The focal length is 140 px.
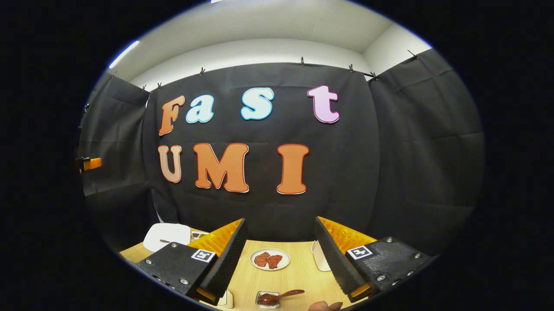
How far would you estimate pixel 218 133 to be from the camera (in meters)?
0.735

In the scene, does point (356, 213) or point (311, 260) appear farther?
point (356, 213)

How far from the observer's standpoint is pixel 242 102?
73.3 cm

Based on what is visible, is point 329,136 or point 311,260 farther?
point 329,136

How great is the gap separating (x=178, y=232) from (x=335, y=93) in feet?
4.066

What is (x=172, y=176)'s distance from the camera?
0.712m

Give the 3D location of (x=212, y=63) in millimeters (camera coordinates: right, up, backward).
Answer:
(-515, 851, -746)

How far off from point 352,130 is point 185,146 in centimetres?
101.9

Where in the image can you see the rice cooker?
(166, 236)

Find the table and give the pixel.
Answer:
(298, 272)

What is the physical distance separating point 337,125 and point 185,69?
125.5cm

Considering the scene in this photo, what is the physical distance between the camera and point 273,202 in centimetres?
72.2

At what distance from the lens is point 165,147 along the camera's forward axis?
703 mm

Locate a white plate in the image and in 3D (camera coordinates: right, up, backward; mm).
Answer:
(269, 259), at (-40, -569, -507)

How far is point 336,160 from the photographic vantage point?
0.713m

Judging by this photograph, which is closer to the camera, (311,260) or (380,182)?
(311,260)

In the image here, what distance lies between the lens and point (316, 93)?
72.2 centimetres

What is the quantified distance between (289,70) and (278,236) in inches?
47.19

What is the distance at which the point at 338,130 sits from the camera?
716 mm

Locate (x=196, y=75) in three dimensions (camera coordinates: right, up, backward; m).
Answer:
(-0.598, 0.692, -0.704)
